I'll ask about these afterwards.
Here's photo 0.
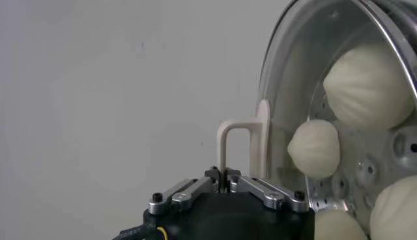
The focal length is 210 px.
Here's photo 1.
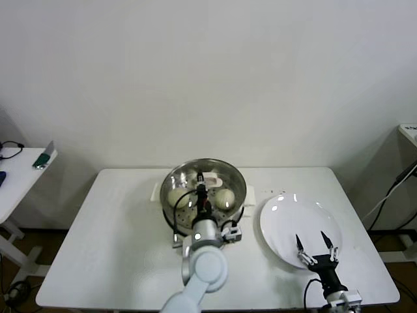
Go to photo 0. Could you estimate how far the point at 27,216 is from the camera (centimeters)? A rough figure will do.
That's 54 centimeters.
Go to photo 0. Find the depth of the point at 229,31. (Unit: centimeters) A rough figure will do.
Somewhere near 46 centimeters.
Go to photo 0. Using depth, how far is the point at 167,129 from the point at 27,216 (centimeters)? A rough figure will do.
approx 43 centimeters
